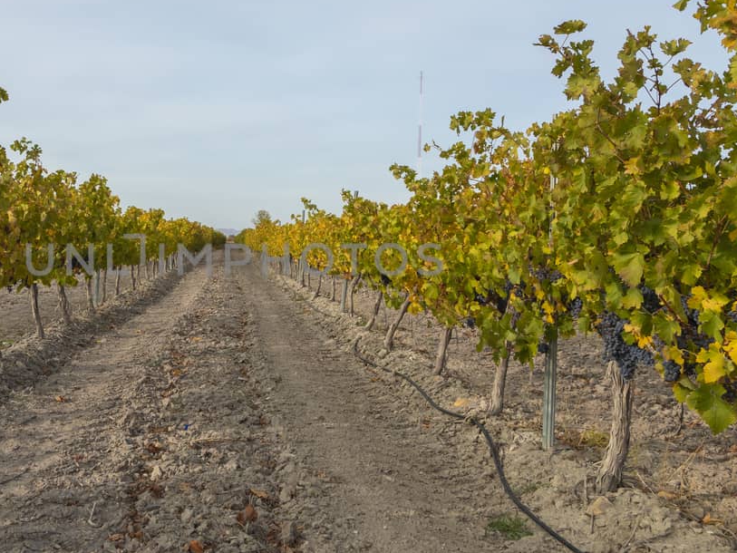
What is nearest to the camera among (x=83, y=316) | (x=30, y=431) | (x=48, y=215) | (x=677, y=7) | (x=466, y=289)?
(x=677, y=7)

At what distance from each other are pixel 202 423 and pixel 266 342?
5880 millimetres

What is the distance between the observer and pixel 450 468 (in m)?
6.61

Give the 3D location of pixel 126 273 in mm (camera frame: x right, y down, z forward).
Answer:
(-13311, -141, 36960)

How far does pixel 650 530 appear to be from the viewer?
5.08 metres

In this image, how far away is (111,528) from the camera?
4528mm

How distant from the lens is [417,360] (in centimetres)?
1080

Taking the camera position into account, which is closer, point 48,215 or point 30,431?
point 30,431

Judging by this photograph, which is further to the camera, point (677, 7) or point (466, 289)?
point (466, 289)

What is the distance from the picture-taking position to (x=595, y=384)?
32.5ft

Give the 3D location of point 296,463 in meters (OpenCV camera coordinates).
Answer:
(-0.64, 1.59, 6.03)

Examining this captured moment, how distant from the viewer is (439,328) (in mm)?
15383

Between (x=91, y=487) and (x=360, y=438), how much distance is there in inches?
112

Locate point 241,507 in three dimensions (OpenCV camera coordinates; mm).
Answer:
(-931, 1666, 5046)

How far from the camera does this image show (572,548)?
4853 mm

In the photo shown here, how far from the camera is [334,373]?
33.9 ft

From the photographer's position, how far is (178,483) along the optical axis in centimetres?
530

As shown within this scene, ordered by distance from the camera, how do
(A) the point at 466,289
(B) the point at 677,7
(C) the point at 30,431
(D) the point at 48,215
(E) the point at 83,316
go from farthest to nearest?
(E) the point at 83,316 → (D) the point at 48,215 → (A) the point at 466,289 → (C) the point at 30,431 → (B) the point at 677,7

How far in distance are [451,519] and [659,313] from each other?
79.4 inches

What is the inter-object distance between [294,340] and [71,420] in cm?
673

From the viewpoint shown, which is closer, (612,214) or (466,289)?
(612,214)

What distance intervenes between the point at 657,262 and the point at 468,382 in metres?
5.66

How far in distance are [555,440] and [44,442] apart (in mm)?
4790
